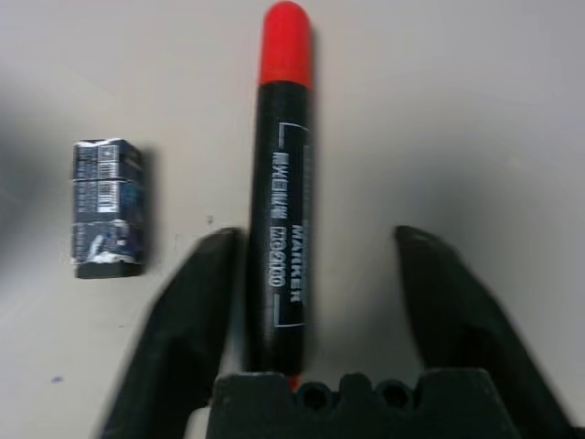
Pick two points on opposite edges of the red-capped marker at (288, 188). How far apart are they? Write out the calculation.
Physical size ≈ 1.8 cm
Opposite edges: (253, 187), (311, 189)
Size in pixels = √((311 - 253)² + (189 - 187)²) = 58 px
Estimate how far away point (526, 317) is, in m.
0.112
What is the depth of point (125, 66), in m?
0.129
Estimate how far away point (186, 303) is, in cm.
8.0
